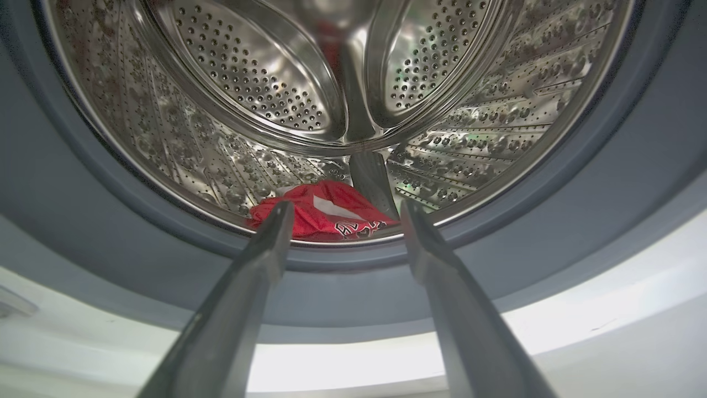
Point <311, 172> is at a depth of 500 mm.
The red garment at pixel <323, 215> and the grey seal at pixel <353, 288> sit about 89 mm from each other.
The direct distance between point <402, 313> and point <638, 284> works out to 175 mm.
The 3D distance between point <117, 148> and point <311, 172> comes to 339 mm.
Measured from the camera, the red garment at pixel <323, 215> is 297 mm away.
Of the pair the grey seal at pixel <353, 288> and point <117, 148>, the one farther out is the grey seal at pixel <353, 288>.
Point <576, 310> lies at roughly 215 mm from the camera.
